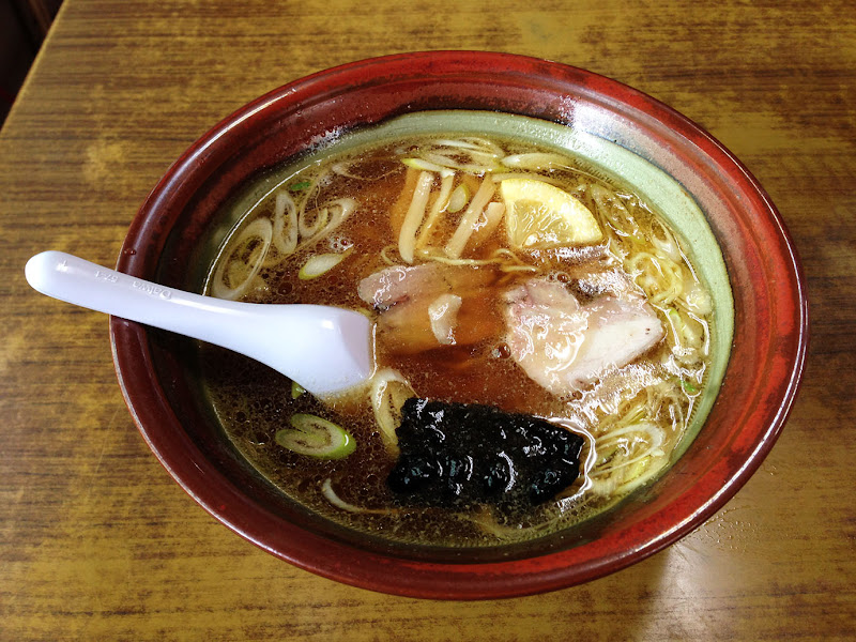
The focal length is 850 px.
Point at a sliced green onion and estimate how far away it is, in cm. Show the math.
Location: (316, 438)
Edge pixels: (276, 431), (355, 445)
Size in the image = sqrt((355 - 276)**2 + (445 - 431)**2) = 80 px
Real size ~ 2.6 cm
Distance = focal length * real size / size in the image = 850 * 2.6 / 80 = 27.6 cm
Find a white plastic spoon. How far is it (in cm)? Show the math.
Location: (220, 322)
Edge pixels: (25, 271), (371, 361)
Size in the image = sqrt((371 - 25)**2 + (361 - 271)**2) = 358 px
Real size ~ 11.3 cm
Distance = focal length * real size / size in the image = 850 * 11.3 / 358 = 26.8 cm
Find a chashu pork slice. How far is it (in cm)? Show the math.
Location: (576, 334)
Edge pixels: (507, 334), (663, 334)
Size in the image = 663 - 507 = 156 px
Real size ~ 5.4 cm
Distance = focal length * real size / size in the image = 850 * 5.4 / 156 = 29.4 cm
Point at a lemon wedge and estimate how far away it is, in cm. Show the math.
Location: (545, 216)
Edge pixels: (500, 193), (602, 237)
Size in the image = sqrt((602 - 500)**2 + (237 - 193)**2) = 111 px
Real size ~ 4.1 cm
Distance = focal length * real size / size in the image = 850 * 4.1 / 111 = 31.4 cm
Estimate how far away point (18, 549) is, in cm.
28.6
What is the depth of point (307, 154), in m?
0.316
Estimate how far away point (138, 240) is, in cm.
26.8
